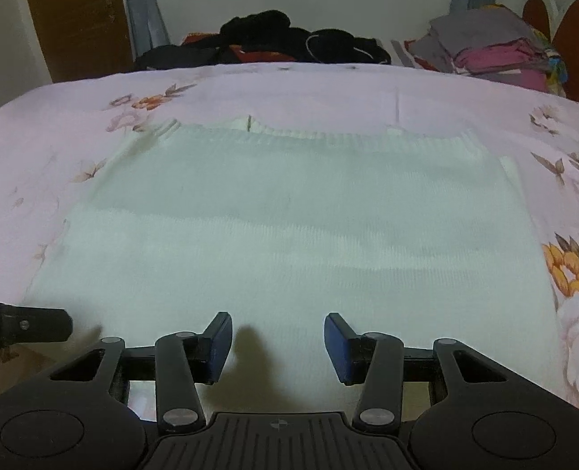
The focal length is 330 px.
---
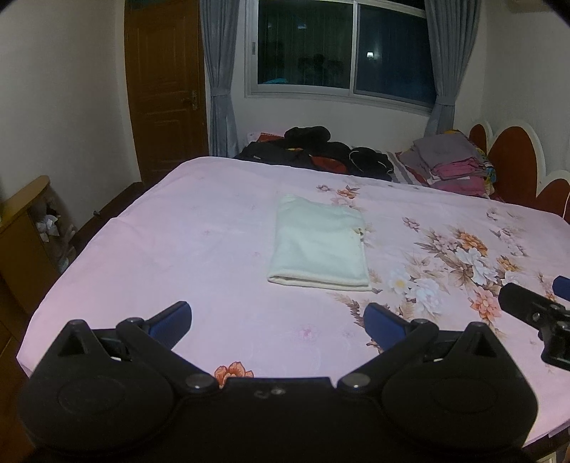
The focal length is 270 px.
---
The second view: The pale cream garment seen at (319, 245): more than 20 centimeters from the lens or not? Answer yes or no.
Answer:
yes
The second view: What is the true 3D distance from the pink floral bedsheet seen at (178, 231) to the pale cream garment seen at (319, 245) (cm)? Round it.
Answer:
30 centimeters
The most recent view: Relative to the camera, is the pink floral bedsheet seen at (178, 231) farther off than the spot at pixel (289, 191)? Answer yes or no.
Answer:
no
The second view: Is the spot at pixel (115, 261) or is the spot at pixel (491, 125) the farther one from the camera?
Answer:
the spot at pixel (491, 125)
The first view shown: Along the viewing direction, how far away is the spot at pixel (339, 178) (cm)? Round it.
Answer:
27 centimeters
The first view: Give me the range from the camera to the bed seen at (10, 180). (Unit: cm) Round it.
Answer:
33 centimeters
